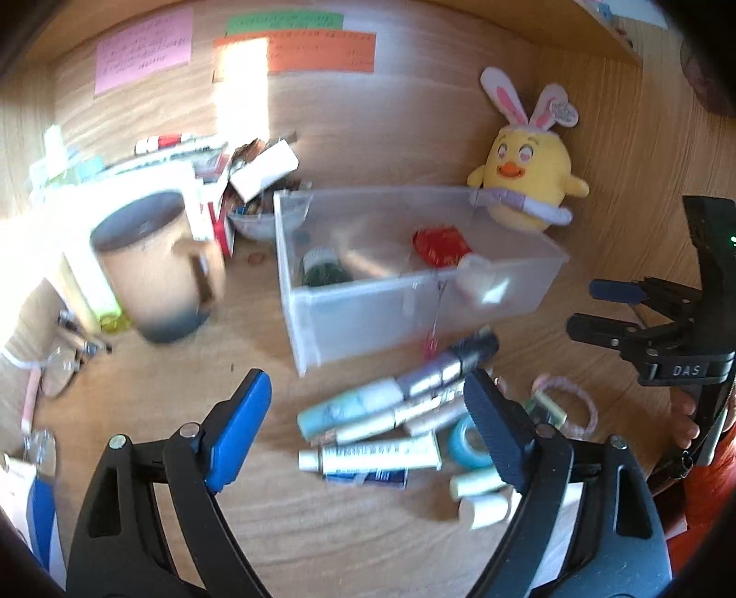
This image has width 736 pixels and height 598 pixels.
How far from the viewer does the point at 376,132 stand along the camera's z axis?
0.356 metres

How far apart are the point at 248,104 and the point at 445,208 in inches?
11.25

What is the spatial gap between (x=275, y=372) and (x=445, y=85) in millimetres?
440

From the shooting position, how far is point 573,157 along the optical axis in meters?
0.335

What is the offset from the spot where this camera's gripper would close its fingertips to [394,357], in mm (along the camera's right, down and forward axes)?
(22, 13, 90)

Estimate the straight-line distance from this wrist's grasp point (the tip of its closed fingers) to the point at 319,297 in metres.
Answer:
0.052

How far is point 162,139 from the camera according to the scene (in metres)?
0.240

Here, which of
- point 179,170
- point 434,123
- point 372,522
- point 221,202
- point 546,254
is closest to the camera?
point 372,522

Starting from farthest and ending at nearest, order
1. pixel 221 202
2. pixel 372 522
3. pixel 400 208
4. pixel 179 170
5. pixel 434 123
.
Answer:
1. pixel 434 123
2. pixel 400 208
3. pixel 221 202
4. pixel 179 170
5. pixel 372 522

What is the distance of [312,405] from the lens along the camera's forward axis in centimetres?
18.5

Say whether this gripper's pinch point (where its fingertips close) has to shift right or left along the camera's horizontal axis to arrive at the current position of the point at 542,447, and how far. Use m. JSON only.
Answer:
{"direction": "right", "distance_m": 0.048}

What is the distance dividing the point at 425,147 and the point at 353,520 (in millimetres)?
463

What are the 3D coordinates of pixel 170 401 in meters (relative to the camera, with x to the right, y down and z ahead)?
(-0.152, 0.081, 0.168)

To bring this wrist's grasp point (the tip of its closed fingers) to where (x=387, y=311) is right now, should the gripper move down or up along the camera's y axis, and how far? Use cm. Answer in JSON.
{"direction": "up", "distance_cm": 2.5}

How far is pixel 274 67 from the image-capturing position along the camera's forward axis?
0.249 m

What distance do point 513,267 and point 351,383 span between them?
0.153 meters

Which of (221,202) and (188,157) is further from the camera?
(221,202)

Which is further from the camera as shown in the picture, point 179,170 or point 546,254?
point 546,254

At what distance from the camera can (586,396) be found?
180 millimetres

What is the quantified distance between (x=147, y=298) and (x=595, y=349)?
1.385 feet

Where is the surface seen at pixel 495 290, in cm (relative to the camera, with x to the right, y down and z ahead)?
(10.5, -0.6, 21.6)

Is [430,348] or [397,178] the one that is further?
[397,178]

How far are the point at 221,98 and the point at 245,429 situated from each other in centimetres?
36.6

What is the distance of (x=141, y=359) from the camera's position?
0.190m

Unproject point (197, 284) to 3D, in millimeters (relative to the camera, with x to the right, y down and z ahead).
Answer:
(-140, -11, 202)

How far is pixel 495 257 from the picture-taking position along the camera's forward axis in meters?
0.331

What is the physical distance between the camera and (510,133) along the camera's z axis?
0.338m
